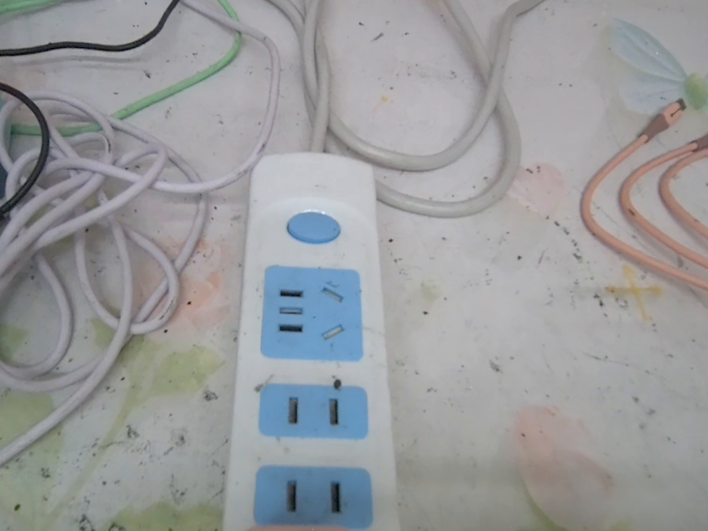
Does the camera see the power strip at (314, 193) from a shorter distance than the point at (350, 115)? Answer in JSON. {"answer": true}
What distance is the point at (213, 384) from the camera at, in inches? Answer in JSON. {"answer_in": 6.9}
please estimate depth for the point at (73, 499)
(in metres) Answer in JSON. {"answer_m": 0.147}
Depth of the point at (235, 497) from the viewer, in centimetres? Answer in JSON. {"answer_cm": 13.1}
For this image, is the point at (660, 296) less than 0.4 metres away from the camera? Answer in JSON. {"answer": true}
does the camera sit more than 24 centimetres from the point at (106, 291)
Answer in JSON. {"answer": false}
